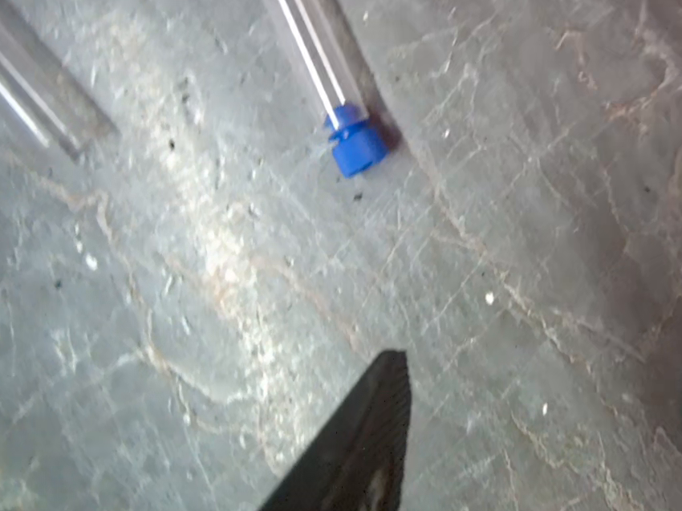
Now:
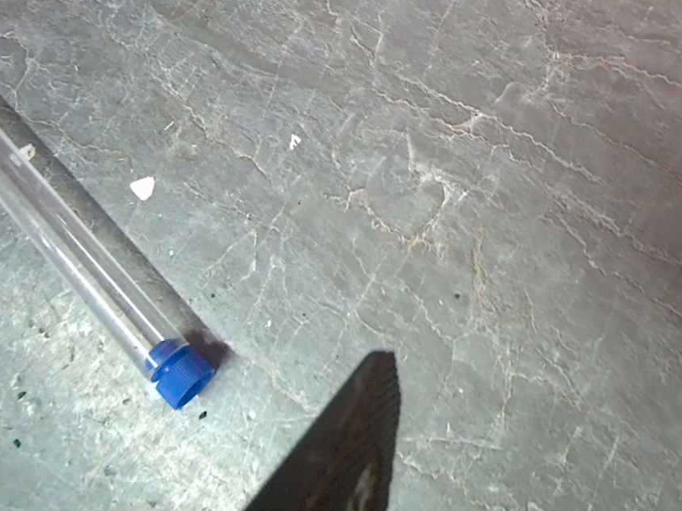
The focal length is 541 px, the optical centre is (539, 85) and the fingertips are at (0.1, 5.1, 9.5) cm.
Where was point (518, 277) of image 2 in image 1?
out of view
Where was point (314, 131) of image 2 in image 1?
out of view
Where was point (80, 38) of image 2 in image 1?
out of view
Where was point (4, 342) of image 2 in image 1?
[179, 37]
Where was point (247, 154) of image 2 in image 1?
out of view
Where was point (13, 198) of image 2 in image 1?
out of view
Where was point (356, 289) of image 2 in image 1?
[545, 136]
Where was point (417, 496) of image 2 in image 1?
[549, 371]
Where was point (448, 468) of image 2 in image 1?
[587, 358]
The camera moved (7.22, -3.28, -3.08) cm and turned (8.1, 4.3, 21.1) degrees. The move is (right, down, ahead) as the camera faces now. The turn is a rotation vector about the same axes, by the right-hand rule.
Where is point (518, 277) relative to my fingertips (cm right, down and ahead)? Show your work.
In image 1: out of view, so can't triangulate
Depth by eye ≈ 22.3 cm
Right of the camera ≈ -0.8 cm
Down from the camera ≈ 7.4 cm
Offset = (right, down, depth) - fingertips = (-0.8, 7.4, 22.3) - (0.1, 5.1, 9.5) = (-0.9, 2.3, 12.8) cm
If I closed now, would that point be between the fingertips? no
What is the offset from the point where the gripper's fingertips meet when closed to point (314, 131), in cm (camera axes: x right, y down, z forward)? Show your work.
In image 1: out of view, so can't triangulate
Depth by eye ≈ 23.1 cm
Right of the camera ≈ -9.6 cm
Down from the camera ≈ 1.8 cm
Offset = (right, down, depth) - fingertips = (-9.6, 1.8, 23.1) - (0.1, 5.1, 9.5) = (-9.7, -3.3, 13.6) cm
If I closed now, would that point be between the fingertips? no
